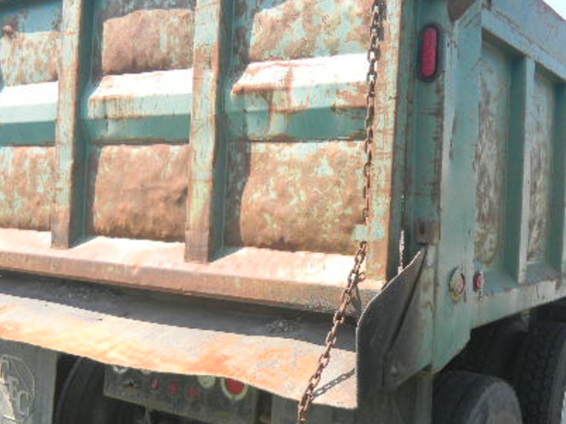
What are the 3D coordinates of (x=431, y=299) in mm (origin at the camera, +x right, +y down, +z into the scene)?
(499, 293, 2161)

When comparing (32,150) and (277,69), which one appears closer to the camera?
(277,69)

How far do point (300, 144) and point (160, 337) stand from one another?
92 cm

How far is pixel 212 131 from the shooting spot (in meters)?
2.58

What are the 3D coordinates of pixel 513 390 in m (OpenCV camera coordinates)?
(1.01, 0.78, 2.80)

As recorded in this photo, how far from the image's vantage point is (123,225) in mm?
2920

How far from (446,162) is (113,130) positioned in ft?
4.99

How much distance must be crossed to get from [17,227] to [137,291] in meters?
0.82

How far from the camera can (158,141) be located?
9.30 ft

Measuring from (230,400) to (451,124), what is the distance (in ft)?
4.42

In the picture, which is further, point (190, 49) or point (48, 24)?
point (48, 24)

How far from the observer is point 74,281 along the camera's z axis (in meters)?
3.18

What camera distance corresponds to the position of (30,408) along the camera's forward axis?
3199 mm

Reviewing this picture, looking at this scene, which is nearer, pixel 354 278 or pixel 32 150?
pixel 354 278

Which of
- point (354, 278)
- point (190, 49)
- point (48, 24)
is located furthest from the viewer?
point (48, 24)

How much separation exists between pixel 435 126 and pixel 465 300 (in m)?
0.68

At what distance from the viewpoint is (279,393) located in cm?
205

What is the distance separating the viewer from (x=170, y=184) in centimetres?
276

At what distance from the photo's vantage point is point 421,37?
87.1 inches

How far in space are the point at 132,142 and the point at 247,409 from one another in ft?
4.12

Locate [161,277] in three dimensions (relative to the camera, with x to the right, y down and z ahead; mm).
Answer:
(-487, 264, 2667)

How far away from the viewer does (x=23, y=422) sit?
3.22 metres

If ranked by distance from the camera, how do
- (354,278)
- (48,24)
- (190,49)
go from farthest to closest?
(48,24) > (190,49) > (354,278)
